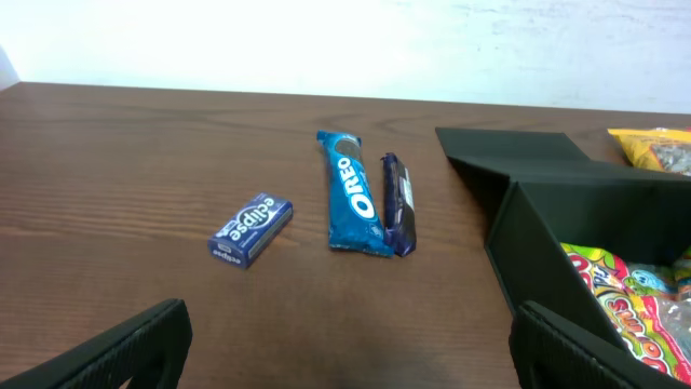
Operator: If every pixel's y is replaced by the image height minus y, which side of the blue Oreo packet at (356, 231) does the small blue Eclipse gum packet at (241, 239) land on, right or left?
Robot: Left.
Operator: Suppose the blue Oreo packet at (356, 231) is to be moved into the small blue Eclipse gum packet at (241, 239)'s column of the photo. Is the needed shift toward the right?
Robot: No.
